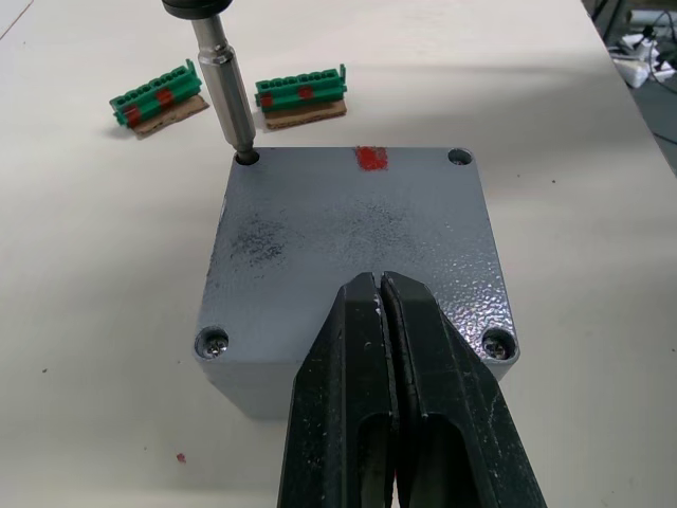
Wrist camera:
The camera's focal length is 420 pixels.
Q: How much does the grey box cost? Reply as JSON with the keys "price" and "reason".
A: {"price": null, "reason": "The photo doesn't show what the box costs, so I can't tell."}
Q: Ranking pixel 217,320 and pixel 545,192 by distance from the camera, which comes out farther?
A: pixel 545,192
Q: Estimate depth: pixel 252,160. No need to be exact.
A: 12 centimetres
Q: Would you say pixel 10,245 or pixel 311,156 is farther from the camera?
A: pixel 10,245
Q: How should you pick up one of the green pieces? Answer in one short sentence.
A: Grip it gently across its narrow sides and lift it straight up.
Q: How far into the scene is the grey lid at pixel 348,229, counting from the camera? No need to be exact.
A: 11 centimetres
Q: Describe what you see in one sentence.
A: A grey square box with a red mark sits on a pale table beneath my closed black gripper, with a screwdriver-like tool at one corner hole and two green connector-like pieces behind it.
